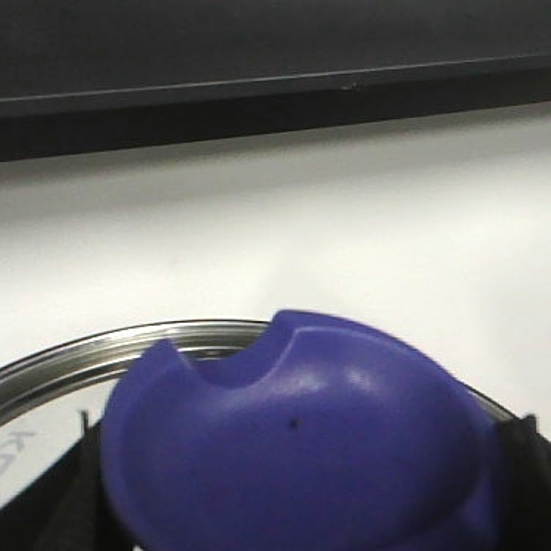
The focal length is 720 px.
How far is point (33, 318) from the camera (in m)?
0.33
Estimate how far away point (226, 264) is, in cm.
36.2
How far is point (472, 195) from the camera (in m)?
0.41
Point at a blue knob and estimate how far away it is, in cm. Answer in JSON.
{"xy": [311, 475], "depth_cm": 11.1}
